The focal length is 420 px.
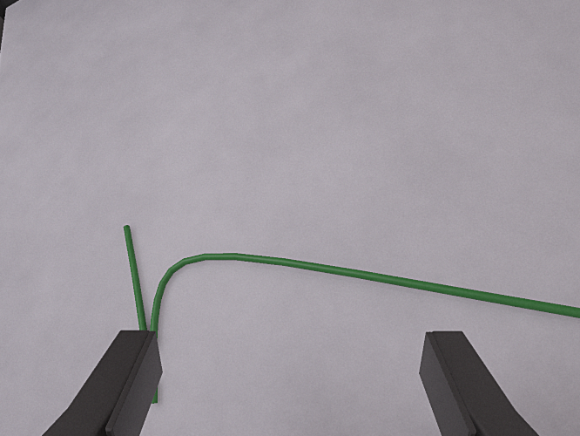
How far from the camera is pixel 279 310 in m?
0.182

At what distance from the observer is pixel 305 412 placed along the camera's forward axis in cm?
15.9

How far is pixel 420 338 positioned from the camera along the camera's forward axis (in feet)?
0.521

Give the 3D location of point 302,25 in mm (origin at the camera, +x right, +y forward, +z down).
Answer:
(8, 274, -125)

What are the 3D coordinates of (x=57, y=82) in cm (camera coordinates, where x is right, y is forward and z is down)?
(-19.2, 34.3, -11.2)

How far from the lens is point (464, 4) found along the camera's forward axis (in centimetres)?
23.6

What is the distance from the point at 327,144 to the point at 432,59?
0.238 feet

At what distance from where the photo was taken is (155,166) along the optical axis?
0.254m

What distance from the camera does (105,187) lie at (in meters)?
0.259

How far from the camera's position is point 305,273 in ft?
0.614

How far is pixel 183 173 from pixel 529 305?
7.21 inches

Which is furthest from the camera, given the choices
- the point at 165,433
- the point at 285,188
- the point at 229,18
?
the point at 229,18

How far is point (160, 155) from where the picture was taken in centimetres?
25.7

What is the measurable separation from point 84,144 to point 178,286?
0.147m

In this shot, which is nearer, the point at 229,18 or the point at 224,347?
the point at 224,347

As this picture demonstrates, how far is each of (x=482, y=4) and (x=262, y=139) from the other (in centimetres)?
14.1

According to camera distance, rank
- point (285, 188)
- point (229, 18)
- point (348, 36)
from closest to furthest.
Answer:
point (285, 188)
point (348, 36)
point (229, 18)

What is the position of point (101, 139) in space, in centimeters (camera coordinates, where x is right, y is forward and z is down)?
(-12.9, 28.5, -5.3)

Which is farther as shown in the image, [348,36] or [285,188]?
[348,36]

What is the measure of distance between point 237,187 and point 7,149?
0.698 feet

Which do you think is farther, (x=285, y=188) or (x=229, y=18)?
(x=229, y=18)

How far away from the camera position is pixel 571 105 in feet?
0.608

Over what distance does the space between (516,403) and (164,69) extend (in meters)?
0.286
